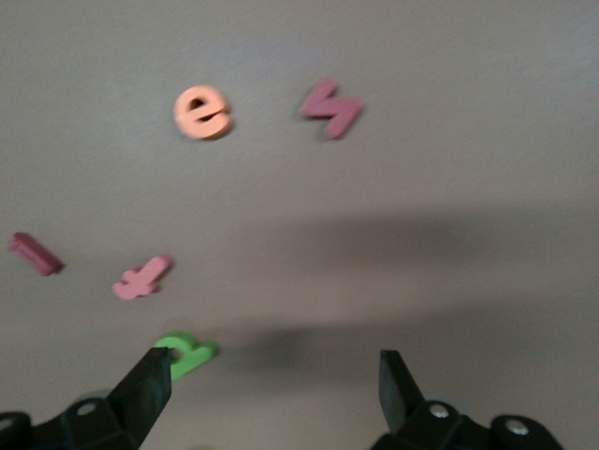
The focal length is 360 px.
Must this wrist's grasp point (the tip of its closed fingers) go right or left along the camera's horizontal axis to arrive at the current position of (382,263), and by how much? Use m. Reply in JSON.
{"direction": "right", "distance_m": 0.055}

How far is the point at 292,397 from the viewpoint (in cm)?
21.5

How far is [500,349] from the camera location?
20.5 cm

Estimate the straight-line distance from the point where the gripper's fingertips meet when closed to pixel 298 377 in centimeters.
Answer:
5.8

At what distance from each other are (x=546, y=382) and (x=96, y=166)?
28.3 centimetres

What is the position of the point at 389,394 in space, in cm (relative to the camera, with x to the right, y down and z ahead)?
(3.2, 6.1, 13.0)

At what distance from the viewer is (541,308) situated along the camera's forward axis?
20.0 centimetres

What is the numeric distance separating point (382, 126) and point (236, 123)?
0.077 m

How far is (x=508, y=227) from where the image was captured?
0.194m

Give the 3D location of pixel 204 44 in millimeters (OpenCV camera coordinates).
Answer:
(-51, -95, 187)

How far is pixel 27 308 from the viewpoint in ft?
0.703

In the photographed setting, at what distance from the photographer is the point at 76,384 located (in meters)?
0.221

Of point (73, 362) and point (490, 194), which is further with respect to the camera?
point (73, 362)

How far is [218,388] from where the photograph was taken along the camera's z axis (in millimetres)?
217

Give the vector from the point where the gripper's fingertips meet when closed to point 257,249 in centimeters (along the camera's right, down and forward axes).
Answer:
(-1.4, -4.7, 3.8)

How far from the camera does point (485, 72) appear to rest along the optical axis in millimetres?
183

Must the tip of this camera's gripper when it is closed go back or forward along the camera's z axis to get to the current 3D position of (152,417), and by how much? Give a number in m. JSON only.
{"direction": "back", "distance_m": 0.032}

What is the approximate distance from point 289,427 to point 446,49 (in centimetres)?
22.9

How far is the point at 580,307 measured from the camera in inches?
7.84

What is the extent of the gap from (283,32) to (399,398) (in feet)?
0.572

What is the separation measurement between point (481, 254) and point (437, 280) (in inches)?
1.09

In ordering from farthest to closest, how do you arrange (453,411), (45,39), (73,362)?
(73,362) → (45,39) → (453,411)

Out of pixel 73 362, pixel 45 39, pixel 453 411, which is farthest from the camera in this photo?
pixel 73 362

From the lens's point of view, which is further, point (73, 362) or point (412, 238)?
point (73, 362)

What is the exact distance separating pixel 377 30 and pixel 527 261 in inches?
5.76

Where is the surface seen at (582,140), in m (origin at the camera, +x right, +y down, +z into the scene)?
(0.146, -0.045, 0.186)
